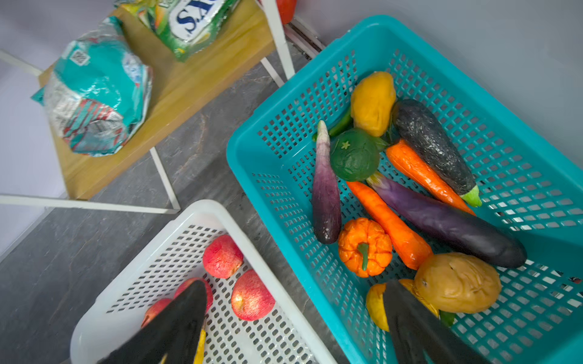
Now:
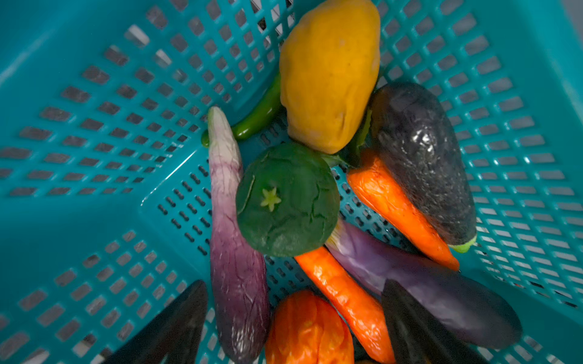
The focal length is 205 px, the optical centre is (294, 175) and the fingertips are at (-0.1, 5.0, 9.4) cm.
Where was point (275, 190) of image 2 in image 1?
[347, 142]
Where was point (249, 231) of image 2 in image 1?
[335, 159]
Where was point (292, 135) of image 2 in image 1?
[355, 126]
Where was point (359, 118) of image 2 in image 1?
[387, 117]
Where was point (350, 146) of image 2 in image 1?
[386, 135]
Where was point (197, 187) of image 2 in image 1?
[307, 161]
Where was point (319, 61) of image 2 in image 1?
[365, 93]
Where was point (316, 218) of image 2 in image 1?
[365, 150]
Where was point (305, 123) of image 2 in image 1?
[361, 119]
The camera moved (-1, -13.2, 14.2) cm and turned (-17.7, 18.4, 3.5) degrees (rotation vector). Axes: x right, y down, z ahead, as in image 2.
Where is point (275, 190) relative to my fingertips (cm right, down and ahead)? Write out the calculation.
Same point in image 1: (347, 142)
Lens distortion: small
With the camera's turn undone = (347, 142) rotated by (17.7, -18.4, -3.5) degrees = (277, 71)
Shift in y = 71 - 190 = -119 px
Pixels from centre = 71 - 175 = -104 px
Depth = (focal length * move down - pixels from centre * move ahead) / shift = (205 * (-13.2) - (-104) * 14.2) / (-119) = (-2706 - (-1476.8)) / (-119) = -1229.2 / (-119) = 10.3 cm
Right of the camera = (x - centre x) * depth / focal length = (275 - 294) * 10.3 / 205 = -1.0 cm
Down from the camera = (y - centre y) * depth / focal length = (190 - 175) * 10.3 / 205 = 0.8 cm
Offset = (right, down, depth) - fingertips = (-1.0, 0.8, 10.3) - (-0.1, 5.0, 9.4) = (-0.9, -4.2, 0.9) cm
Between the fingers? no
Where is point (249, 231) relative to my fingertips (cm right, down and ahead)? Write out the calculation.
Same point in image 1: (335, 159)
Lens distortion: small
With the camera's turn undone = (335, 159) rotated by (17.7, -18.4, -3.5) degrees = (265, 91)
Shift in y = 91 - 231 = -140 px
Pixels from centre = 91 - 175 = -84 px
Depth = (focal length * move down - pixels from centre * move ahead) / shift = (205 * (-13.2) - (-84) * 14.2) / (-140) = (-2706 - (-1192.8)) / (-140) = -1513.2 / (-140) = 10.8 cm
Right of the camera ~ -2.4 cm
Down from the camera ~ 2.8 cm
Offset = (right, down, depth) - fingertips = (-2.4, 2.8, 10.8) - (-0.1, 5.0, 9.4) = (-2.3, -2.2, 1.4) cm
Between the fingers? no
